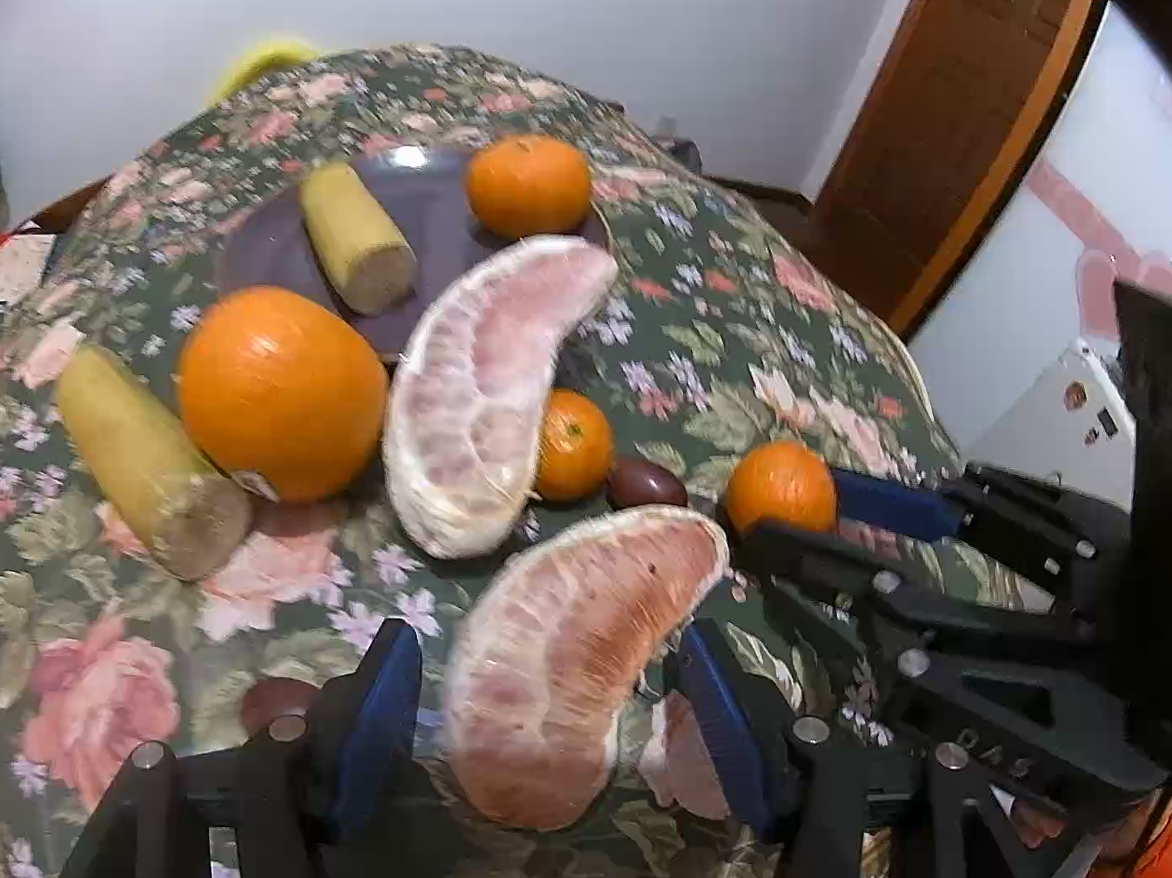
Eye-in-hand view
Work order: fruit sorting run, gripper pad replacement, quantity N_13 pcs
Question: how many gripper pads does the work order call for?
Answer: N_13 pcs

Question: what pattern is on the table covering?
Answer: It has a floral pattern with pink and pale flowers on a dark green background.

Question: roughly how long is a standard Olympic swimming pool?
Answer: An Olympic swimming pool is 50 metres long.

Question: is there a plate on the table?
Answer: Yes, there's a dark plate toward the far end of the table.

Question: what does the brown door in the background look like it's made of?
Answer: It looks like it's made of wood.

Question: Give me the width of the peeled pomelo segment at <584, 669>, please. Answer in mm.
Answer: Approximately 44 millimeters.

